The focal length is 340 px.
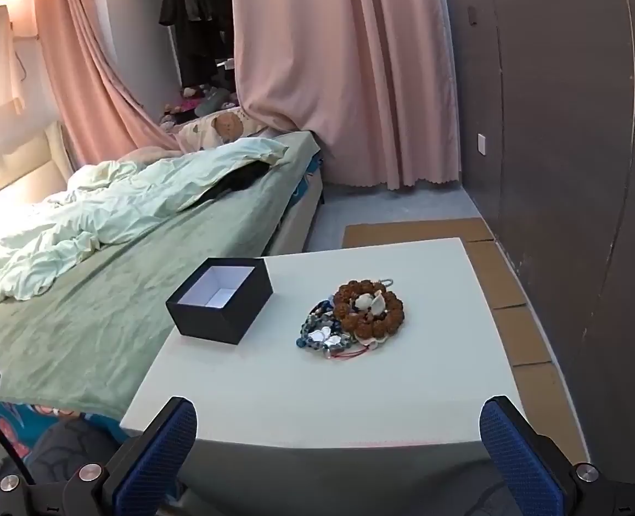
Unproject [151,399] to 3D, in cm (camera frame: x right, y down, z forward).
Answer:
(-21.0, 16.8, 35.7)

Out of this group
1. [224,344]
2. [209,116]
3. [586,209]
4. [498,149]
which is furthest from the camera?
[209,116]

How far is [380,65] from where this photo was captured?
5.053 feet

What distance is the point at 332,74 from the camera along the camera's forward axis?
63.93 inches

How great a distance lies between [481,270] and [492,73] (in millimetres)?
805

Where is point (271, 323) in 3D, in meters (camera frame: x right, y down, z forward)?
(-0.062, 0.087, 0.447)

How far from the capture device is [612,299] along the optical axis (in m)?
0.500

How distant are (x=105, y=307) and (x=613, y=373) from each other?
1.058 metres

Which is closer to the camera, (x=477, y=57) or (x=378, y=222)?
(x=477, y=57)

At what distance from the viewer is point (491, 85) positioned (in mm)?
1115

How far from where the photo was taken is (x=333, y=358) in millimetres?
370

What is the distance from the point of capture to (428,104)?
1.624 metres

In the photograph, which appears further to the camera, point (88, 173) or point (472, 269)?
point (88, 173)

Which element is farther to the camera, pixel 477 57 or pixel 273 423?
pixel 477 57

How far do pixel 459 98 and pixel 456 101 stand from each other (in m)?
0.036

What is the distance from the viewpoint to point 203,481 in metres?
0.370

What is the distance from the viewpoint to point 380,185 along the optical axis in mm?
2042

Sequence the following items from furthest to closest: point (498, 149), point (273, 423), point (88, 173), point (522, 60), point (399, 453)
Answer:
point (88, 173), point (498, 149), point (522, 60), point (273, 423), point (399, 453)

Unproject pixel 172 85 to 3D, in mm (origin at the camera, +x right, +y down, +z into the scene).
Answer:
(-1243, -1512, 2443)

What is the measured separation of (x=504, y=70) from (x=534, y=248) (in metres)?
0.655

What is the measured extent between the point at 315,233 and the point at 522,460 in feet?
5.416

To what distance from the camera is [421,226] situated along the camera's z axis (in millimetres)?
1565

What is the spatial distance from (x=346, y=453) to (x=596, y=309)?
0.675 m
